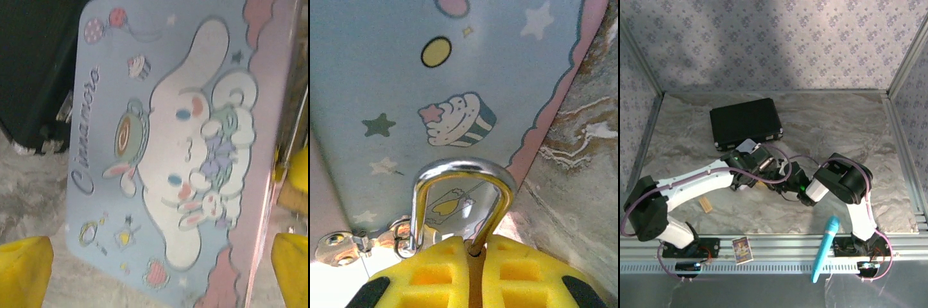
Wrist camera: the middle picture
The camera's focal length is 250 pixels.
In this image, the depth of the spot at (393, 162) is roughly 65 mm.
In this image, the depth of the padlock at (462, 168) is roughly 63 mm.
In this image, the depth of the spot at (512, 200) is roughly 69 mm.
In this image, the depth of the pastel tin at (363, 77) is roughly 47 mm.
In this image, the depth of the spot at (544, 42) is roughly 51 mm.
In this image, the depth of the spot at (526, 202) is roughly 92 mm.
